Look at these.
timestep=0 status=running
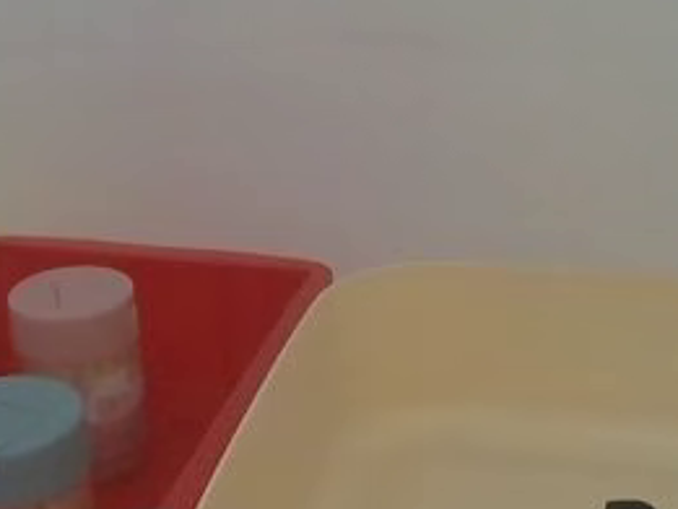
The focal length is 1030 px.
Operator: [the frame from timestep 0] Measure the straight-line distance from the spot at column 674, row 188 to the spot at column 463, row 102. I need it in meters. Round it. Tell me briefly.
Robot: Around 0.11m, point to point.
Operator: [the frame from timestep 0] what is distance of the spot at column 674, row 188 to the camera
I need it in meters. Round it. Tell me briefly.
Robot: 0.48m or so.
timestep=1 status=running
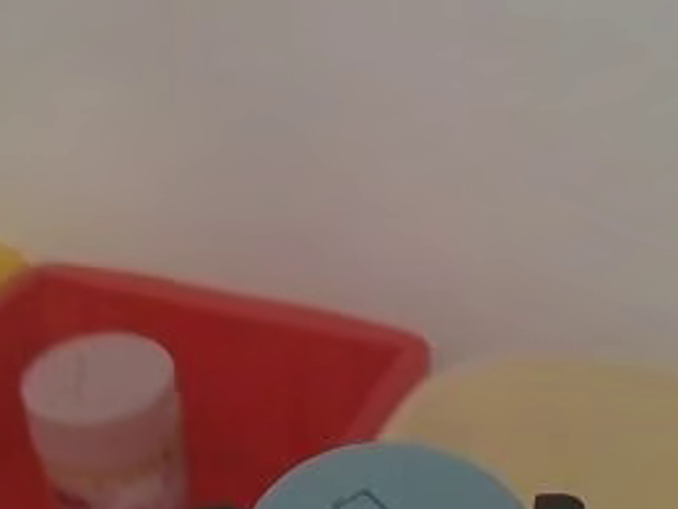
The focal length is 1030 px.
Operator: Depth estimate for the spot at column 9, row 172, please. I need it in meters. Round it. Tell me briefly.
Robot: It's 0.52m away.
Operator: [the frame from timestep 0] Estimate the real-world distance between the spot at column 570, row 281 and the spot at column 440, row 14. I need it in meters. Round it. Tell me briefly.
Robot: I'd say 0.14m.
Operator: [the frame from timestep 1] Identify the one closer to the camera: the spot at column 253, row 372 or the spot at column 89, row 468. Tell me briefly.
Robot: Going with the spot at column 89, row 468.
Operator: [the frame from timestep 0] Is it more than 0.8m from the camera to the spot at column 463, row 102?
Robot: no
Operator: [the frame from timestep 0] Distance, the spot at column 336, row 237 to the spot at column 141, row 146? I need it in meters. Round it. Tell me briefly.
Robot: About 0.11m, straight-line.
